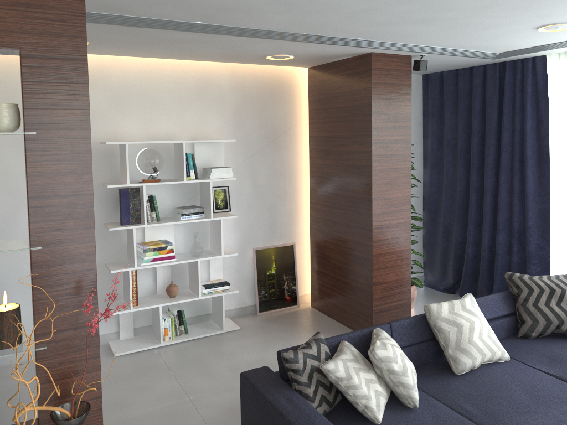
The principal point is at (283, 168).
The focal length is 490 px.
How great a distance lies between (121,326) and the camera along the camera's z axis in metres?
4.41

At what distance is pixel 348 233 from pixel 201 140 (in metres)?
1.62

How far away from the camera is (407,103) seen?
4.41m

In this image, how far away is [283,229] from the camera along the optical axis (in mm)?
5202

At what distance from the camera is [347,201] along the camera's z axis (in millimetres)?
4603

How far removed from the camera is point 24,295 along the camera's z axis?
13.3 ft

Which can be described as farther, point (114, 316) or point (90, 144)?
point (114, 316)

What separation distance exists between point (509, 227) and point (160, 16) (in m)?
3.97

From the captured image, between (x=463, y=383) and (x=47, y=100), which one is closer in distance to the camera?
(x=47, y=100)

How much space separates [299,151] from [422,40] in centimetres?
195

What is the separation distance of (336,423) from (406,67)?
300 cm

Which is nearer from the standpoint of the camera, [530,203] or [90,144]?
[90,144]

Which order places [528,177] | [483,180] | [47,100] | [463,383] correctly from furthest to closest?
[483,180] > [528,177] > [463,383] > [47,100]

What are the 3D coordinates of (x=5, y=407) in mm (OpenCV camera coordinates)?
(-1930, 1653, 3392)

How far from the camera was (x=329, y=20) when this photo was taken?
3005 mm

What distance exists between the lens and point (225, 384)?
366cm

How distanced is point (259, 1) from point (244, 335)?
3.13m

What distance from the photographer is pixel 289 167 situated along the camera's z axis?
520cm

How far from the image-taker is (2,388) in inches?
144

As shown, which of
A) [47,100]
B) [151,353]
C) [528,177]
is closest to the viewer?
[47,100]

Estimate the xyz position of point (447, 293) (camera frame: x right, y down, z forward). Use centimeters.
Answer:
(189, 144, 564)

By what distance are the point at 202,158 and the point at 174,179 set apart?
37cm

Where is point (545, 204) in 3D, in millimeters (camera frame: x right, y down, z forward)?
(2473, 336, 4614)
